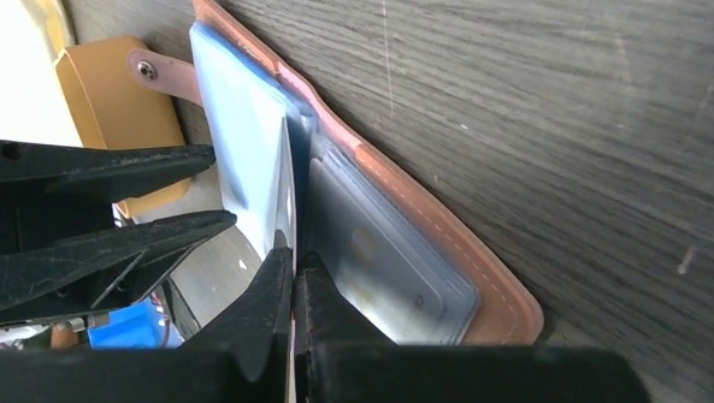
- measured depth of pixel <283, 337>: 84 millimetres.
- viewer distance to pixel <562, 324>: 101 millimetres.
- pixel <107, 10> depth value: 346 millimetres.
